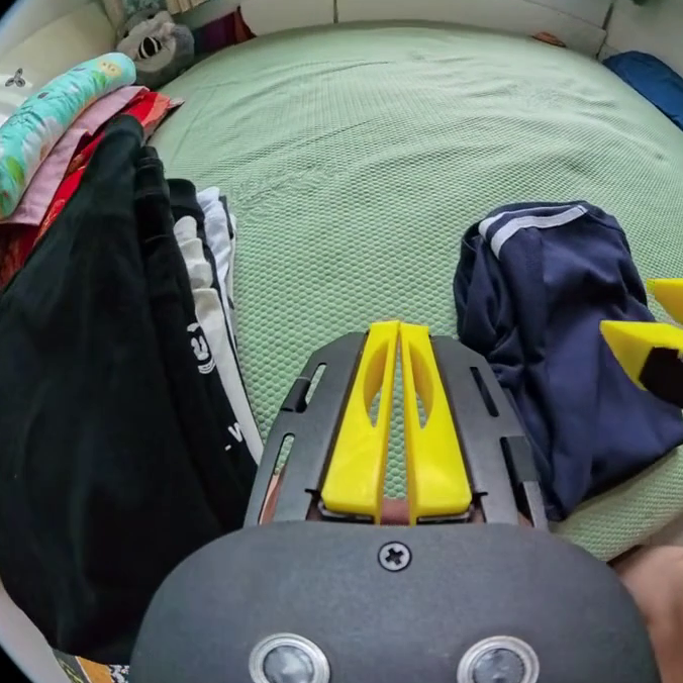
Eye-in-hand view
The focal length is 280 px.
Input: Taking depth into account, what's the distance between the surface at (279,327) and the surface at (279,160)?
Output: 11.5 inches
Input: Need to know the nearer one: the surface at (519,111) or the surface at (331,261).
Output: the surface at (331,261)
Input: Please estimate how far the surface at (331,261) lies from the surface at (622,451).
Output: 15.6 inches
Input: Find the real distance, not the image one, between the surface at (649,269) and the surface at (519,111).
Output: 16.6 inches
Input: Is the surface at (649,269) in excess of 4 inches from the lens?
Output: yep
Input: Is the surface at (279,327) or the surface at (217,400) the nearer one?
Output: the surface at (217,400)
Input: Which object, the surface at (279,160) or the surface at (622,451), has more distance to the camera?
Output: the surface at (279,160)
